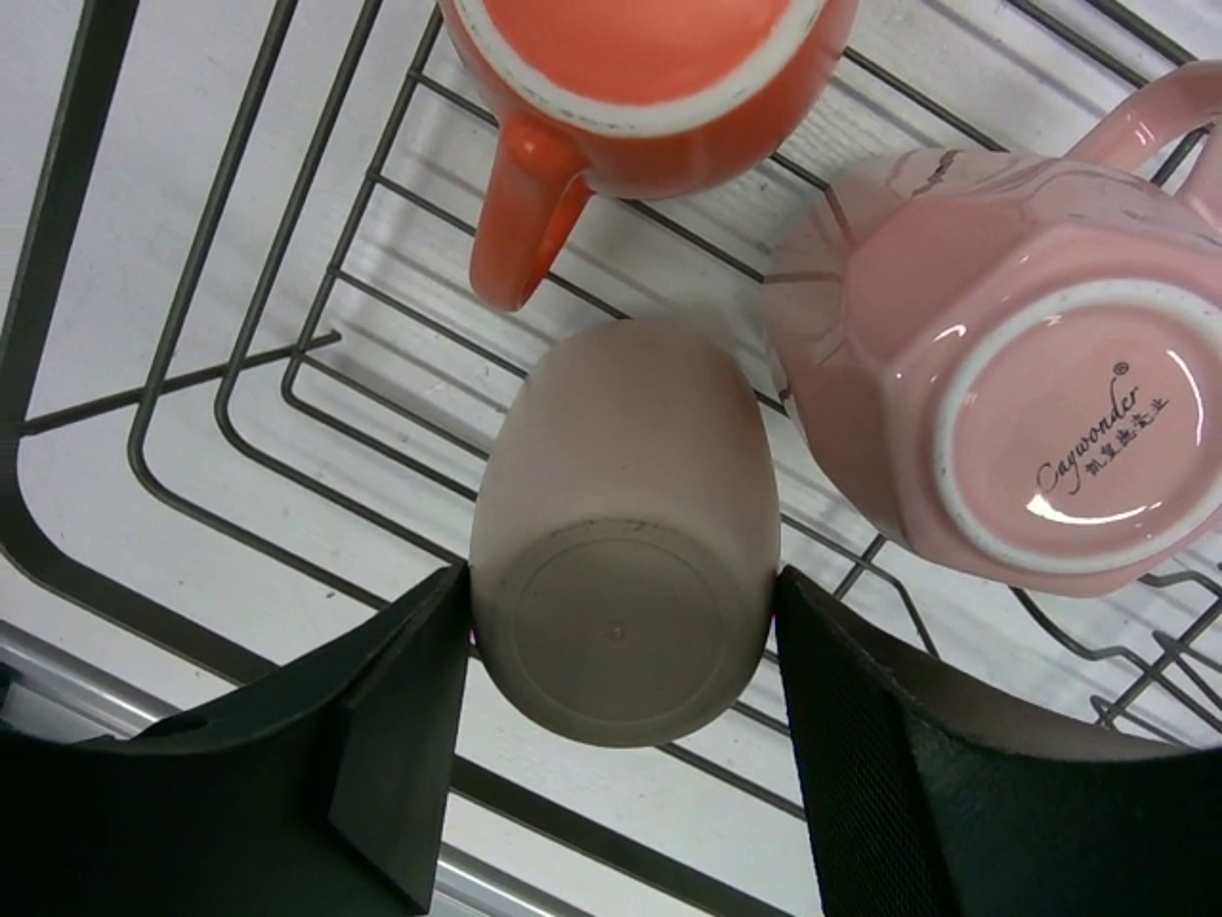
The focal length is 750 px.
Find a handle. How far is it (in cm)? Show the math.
Position in the image: (537, 199)
Edge pixels: (483, 206), (572, 228)
Size in the image = √((572 − 483)² + (228 − 206)²) = 92 px
Real size ≈ 1.7 cm
Depth = focal length × real size / size in the image = 750 × 1.7 / 92 = 13.9 cm
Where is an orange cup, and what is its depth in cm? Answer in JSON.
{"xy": [655, 100], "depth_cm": 10.9}
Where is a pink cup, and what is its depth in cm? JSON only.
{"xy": [995, 323], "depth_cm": 10.9}
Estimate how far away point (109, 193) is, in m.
0.243
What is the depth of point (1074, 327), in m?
0.109
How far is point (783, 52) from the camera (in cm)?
10.6
